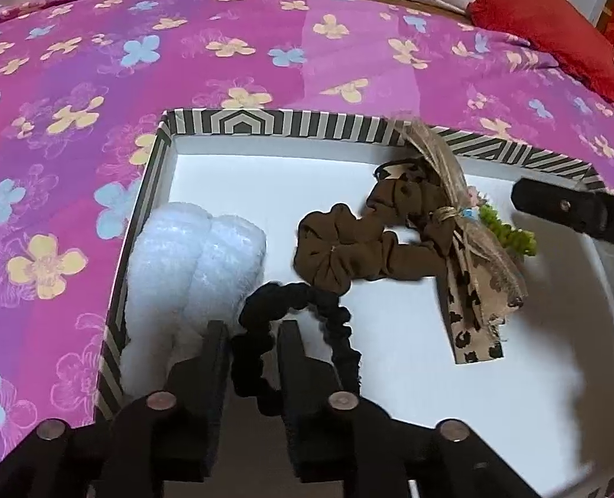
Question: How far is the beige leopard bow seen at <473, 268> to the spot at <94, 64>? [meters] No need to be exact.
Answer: approx 0.34 meters

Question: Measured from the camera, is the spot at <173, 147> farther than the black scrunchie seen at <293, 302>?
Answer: yep

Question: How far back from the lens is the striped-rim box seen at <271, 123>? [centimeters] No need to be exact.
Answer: Estimated at 20 centimeters.

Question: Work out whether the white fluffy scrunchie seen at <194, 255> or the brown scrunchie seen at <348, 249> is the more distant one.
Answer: Probably the brown scrunchie.

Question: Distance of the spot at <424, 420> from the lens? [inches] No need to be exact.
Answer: About 6 inches from the camera.

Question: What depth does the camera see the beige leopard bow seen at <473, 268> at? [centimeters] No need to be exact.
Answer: Estimated at 16 centimeters.

